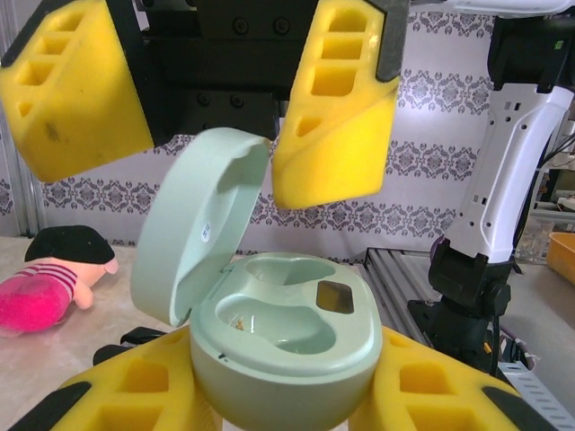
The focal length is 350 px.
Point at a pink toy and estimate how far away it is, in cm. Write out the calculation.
Pixel: (68, 258)
Edges: (26, 267), (83, 309)
Size in pixels = sqrt((83 - 26)^2 + (309 - 267)^2) = 71 px
Physical size: about 9.0 cm
Distance = focal length * physical size / size in pixels = 350 * 9.0 / 71 = 44.4 cm
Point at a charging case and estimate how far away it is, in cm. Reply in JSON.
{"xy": [292, 345], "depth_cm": 7.0}
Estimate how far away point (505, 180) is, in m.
0.377
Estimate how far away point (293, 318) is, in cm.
7.5
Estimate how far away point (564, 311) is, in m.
0.600
